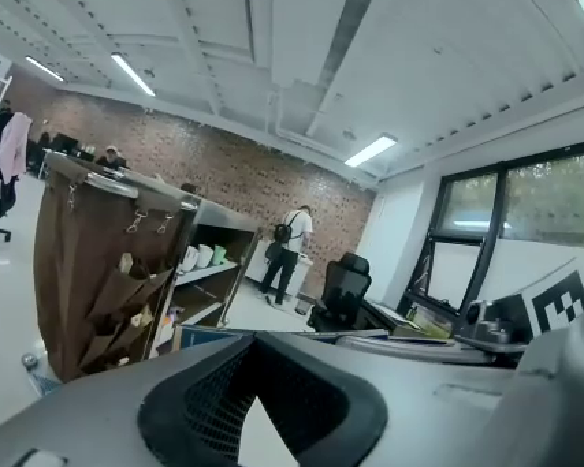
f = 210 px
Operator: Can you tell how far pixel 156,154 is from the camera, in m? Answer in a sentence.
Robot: In this image, the depth of pixel 156,154 is roughly 3.186m.
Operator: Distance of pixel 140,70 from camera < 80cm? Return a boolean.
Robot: false
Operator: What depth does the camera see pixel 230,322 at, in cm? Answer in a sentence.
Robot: Pixel 230,322 lies at roughly 178.2cm from the camera.
